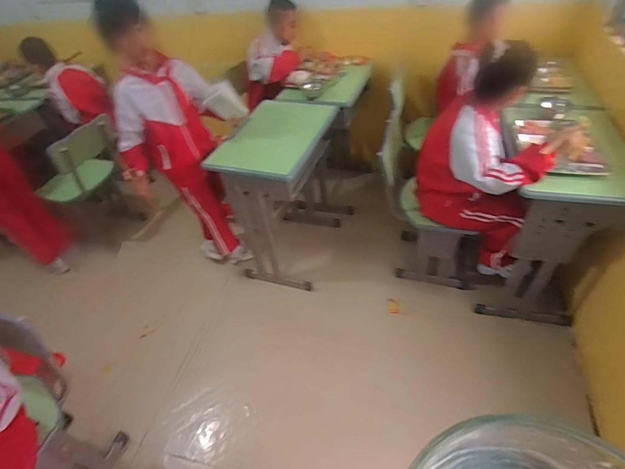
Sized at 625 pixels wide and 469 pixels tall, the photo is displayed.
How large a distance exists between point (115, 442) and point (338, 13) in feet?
7.762

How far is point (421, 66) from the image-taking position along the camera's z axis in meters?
2.104

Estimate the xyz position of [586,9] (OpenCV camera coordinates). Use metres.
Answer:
(1.138, -0.931, 1.491)

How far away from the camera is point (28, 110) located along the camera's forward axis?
7.134ft

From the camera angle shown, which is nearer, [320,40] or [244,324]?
[244,324]

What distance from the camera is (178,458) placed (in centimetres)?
142.3

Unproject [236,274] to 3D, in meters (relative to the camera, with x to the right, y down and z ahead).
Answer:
(-0.413, 0.221, 1.992)

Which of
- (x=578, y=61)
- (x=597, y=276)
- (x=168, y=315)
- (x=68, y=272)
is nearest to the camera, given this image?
(x=597, y=276)

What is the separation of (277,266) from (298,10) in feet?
4.813

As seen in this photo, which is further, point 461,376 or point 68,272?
point 68,272

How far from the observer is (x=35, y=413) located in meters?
1.113

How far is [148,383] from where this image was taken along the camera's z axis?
1627 millimetres

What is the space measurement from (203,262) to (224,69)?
107.6cm

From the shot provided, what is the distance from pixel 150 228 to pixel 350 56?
161.3 centimetres

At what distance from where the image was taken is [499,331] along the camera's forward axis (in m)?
1.679

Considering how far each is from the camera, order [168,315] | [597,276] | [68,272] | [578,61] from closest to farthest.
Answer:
[597,276], [578,61], [168,315], [68,272]

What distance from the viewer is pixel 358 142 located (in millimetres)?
2553

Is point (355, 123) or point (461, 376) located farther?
point (355, 123)

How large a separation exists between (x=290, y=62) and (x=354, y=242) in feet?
3.357

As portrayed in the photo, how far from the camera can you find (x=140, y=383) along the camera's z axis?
1687mm

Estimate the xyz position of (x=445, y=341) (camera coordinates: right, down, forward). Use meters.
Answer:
(0.666, 0.535, 1.815)

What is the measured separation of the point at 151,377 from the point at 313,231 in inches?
43.24

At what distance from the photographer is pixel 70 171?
6.158ft
